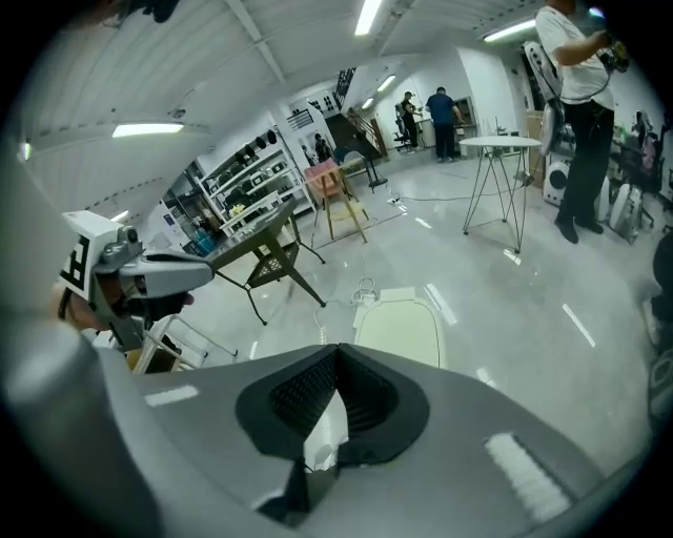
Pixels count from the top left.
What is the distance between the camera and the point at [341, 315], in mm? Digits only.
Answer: 951
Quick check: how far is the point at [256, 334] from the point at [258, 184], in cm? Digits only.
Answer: 291.3
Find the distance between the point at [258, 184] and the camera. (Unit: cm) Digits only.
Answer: 278.5
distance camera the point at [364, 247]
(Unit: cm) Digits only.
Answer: 142.6
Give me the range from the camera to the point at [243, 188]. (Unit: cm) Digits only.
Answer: 284.4
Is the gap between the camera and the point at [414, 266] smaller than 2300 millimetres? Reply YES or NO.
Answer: YES
